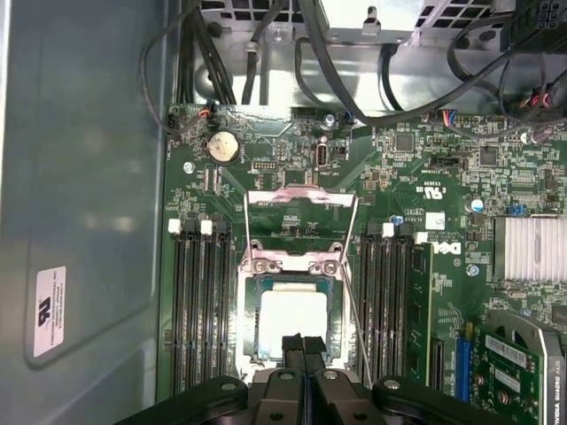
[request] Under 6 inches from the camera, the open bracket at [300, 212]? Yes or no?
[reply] No
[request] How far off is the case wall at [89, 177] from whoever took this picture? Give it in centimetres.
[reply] 14.9 centimetres
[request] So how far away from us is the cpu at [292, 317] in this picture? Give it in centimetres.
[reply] 22.9 centimetres
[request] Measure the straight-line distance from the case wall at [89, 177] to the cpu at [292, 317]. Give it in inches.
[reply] 5.7 inches
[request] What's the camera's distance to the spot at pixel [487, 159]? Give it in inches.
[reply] 9.4 inches
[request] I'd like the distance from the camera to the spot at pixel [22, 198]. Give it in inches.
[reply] 4.3 inches
